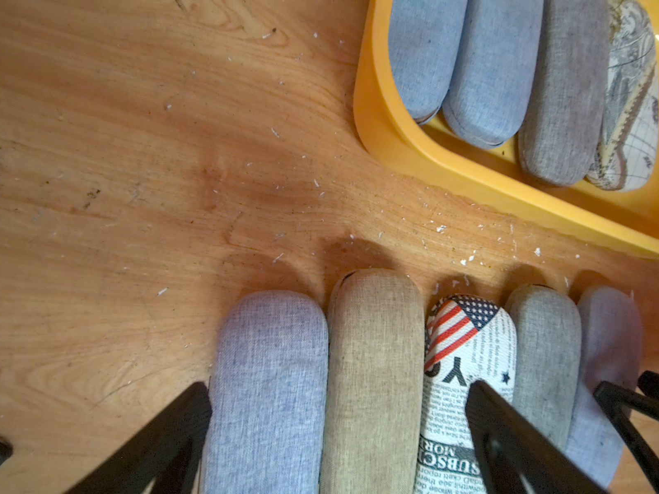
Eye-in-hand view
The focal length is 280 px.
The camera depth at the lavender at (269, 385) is 14.3 centimeters.
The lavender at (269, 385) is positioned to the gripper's left.
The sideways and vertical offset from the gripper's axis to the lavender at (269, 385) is 3.4 centimeters to the left and 3.9 centimeters down.
